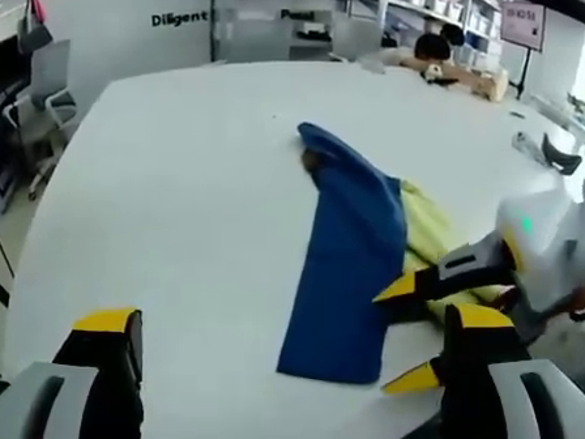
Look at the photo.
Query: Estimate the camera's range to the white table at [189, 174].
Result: That's 0.405 metres.
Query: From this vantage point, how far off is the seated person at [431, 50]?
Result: Around 1.297 metres.
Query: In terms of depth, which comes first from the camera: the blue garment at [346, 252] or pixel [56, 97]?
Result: The blue garment at [346, 252], by the look of it.
